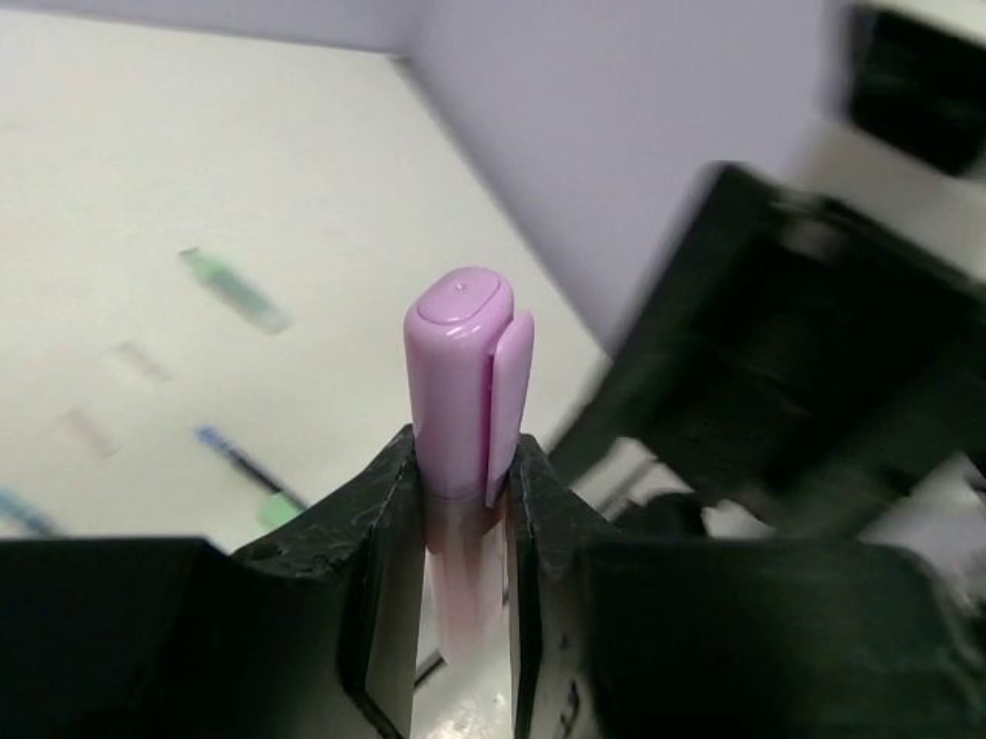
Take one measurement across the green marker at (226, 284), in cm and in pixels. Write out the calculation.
True size ≈ 10.6 cm
Endpoints: (184, 251), (282, 328)
Size in pixels = √((282 − 184)² + (328 − 251)²) = 125 px
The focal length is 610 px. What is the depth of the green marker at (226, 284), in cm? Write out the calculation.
Distance = focal length × true size ÷ size in pixels = 610 × 10.6 ÷ 125 = 51.7 cm
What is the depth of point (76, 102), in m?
0.53
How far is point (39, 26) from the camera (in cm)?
55.0
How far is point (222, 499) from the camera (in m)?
0.44
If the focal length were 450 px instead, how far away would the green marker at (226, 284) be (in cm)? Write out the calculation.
Distance = focal length × true size ÷ size in pixels = 450 × 10.6 ÷ 125 = 38.2 cm
